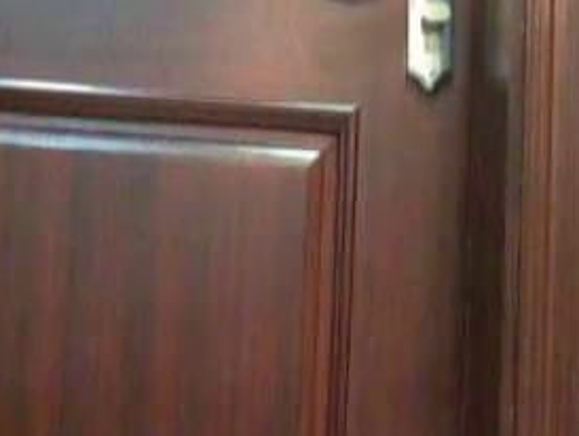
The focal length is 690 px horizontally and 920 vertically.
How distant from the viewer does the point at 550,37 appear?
2.008 ft

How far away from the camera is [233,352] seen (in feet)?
2.18

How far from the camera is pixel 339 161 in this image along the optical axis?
69.5 centimetres

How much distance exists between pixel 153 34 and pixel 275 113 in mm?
135

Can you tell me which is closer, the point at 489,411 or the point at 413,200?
the point at 489,411

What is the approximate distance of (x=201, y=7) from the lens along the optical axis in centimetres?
70.4

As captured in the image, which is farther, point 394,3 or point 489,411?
point 394,3

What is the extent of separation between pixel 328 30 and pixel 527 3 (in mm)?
189

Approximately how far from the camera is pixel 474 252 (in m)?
0.67

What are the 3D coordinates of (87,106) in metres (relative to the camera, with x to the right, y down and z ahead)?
(-0.200, -0.081, 0.686)

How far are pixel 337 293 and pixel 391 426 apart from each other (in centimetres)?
11.1

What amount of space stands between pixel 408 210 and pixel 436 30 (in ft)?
0.45

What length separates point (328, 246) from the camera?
68.4cm

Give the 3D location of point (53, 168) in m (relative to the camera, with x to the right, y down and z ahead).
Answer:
(-0.232, -0.036, 0.677)

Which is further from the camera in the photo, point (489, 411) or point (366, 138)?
point (366, 138)

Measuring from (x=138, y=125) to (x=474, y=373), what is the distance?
1.220 feet

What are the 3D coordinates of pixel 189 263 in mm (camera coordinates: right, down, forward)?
(-98, 34, 674)

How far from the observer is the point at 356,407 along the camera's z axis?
66.3 centimetres

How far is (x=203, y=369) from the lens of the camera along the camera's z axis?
0.66 metres

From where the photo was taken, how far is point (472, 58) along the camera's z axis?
2.316 ft

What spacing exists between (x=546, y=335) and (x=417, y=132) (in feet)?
0.67
